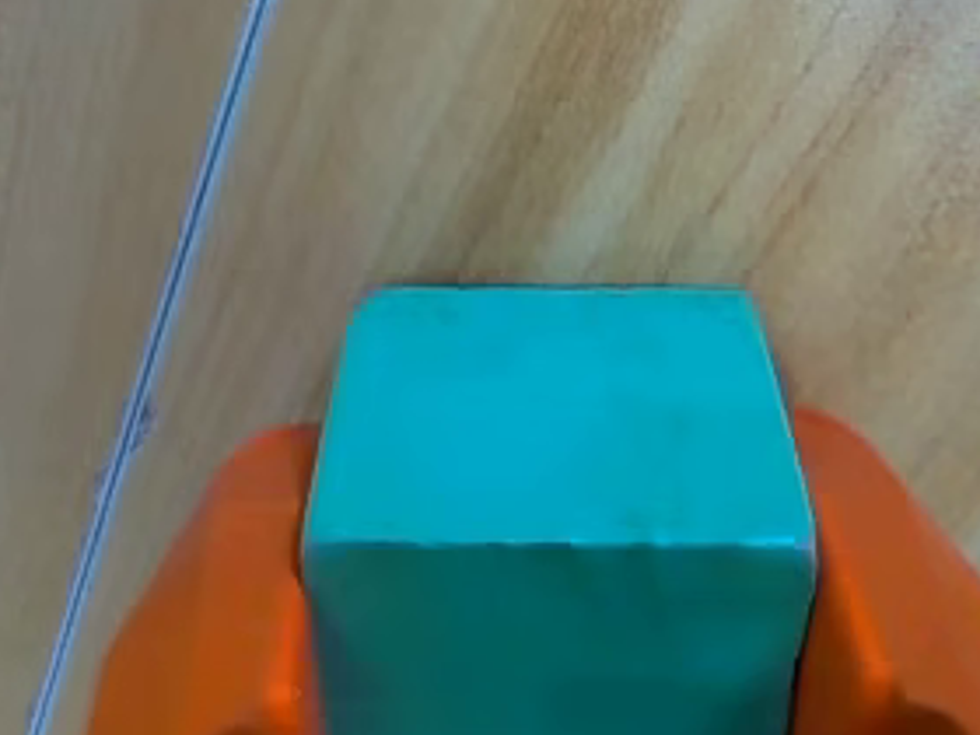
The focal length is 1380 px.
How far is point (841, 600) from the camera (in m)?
0.11
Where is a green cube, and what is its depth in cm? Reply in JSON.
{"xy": [554, 533], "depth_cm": 10.7}
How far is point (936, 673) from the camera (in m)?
0.10
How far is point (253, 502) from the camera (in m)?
0.12
